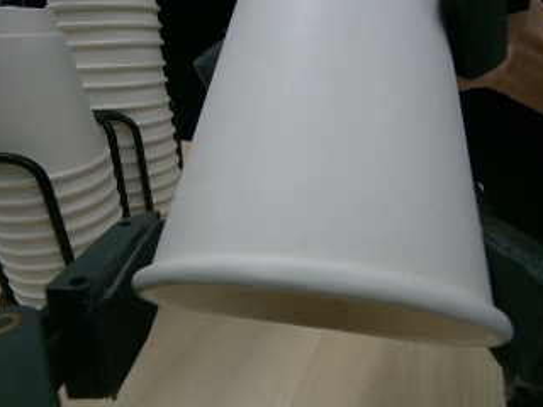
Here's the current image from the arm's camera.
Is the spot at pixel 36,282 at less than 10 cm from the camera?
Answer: Nope.
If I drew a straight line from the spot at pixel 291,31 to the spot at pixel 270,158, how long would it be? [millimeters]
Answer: Roughly 34 mm.
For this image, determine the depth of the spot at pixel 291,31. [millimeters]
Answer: It's roughly 78 mm from the lens.
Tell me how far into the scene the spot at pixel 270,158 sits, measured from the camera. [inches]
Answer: The spot at pixel 270,158 sits about 2.4 in away.
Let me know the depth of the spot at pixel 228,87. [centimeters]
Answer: The spot at pixel 228,87 sits about 7.9 cm away.
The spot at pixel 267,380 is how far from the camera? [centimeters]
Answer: The depth is 21.9 cm.
